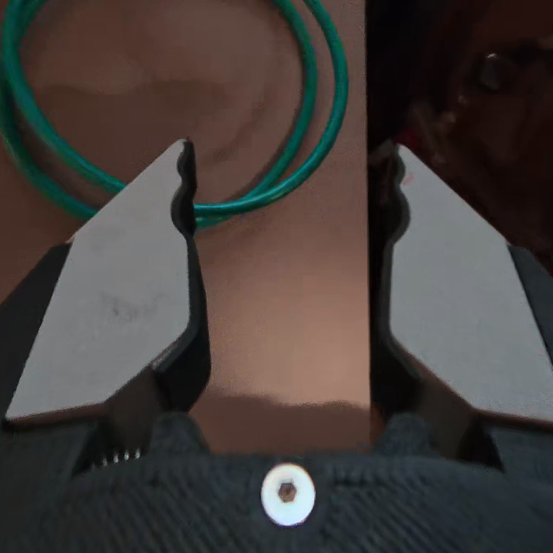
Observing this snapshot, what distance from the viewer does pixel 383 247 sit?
1.176ft

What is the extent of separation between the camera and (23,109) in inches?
6.53

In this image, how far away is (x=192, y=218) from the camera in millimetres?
110

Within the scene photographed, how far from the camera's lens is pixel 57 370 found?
73 mm

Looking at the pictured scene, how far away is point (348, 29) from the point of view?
22.3cm

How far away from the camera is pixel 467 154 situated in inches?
12.53

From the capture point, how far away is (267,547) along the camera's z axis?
53 millimetres

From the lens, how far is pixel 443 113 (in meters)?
0.323

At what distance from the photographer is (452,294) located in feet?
0.264
